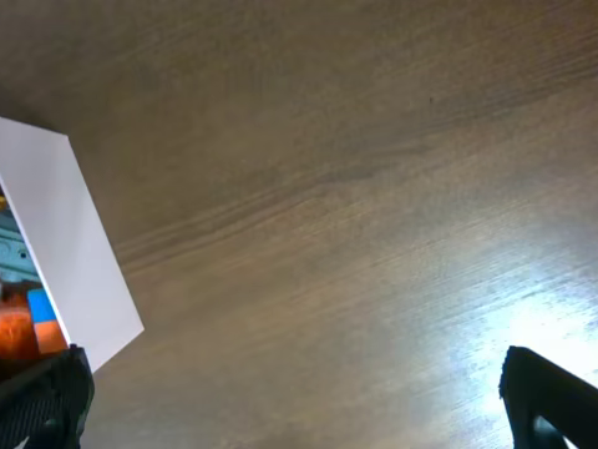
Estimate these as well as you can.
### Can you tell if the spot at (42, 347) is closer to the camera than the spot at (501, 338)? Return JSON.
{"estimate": true}

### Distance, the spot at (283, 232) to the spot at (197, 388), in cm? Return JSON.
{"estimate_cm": 16.1}

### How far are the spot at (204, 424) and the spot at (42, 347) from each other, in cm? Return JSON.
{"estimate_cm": 15.3}

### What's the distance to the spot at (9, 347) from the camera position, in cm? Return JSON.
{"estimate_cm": 32.4}

